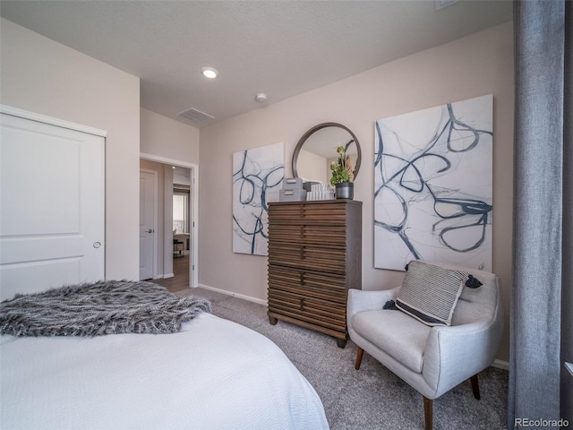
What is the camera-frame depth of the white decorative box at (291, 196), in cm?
262.9
